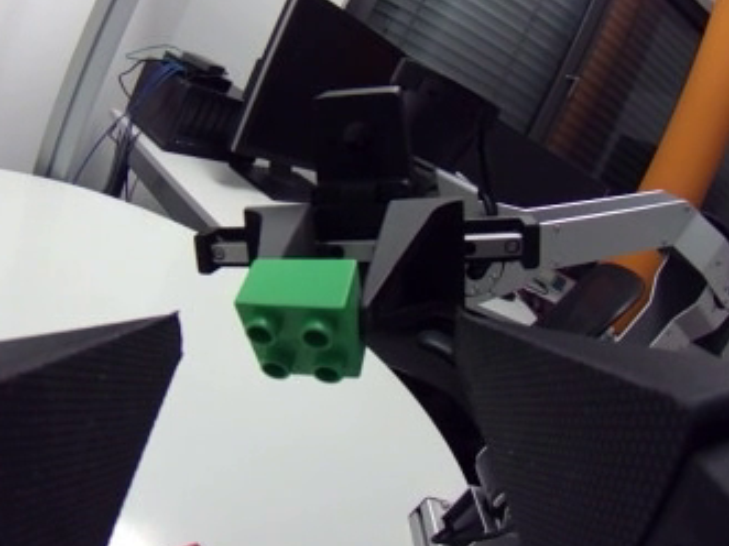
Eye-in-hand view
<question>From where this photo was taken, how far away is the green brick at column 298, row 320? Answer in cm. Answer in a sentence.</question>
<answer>The green brick at column 298, row 320 sits 13.3 centimetres from the camera.</answer>
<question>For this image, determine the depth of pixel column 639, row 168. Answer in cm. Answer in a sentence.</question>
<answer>The camera sees pixel column 639, row 168 at a depth of 296.0 centimetres.</answer>
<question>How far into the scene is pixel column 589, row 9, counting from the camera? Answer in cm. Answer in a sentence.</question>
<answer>Relative to the camera, pixel column 589, row 9 sits at a depth of 247.2 centimetres.</answer>
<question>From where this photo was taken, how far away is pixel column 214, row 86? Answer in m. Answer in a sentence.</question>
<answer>The distance between the lens and pixel column 214, row 86 is 1.261 metres.</answer>
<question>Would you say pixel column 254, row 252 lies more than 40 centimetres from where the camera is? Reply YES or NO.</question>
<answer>NO.</answer>
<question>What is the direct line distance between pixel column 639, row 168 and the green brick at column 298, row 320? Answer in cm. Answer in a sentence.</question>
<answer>Going straight from pixel column 639, row 168 to the green brick at column 298, row 320 covers 345.9 centimetres.</answer>
